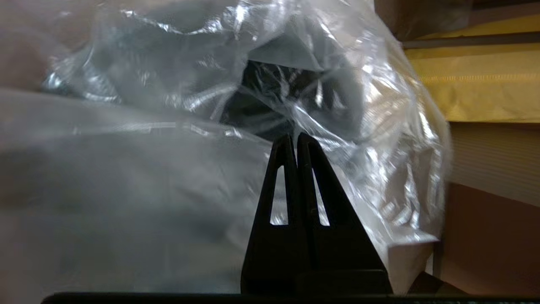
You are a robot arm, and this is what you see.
the spot at <491, 135> observed depth: 647 mm
the spot at <500, 83> observed depth: 453 mm
the spot at <511, 178> observed depth: 632 mm
the spot at <522, 110> observed depth: 452 mm
the spot at <452, 75> observed depth: 504 mm
the spot at <537, 169> observed depth: 586 mm
dist the spot at <511, 178> to the spot at <522, 110>: 263 mm
the spot at <499, 74> z distance from camera: 449 mm
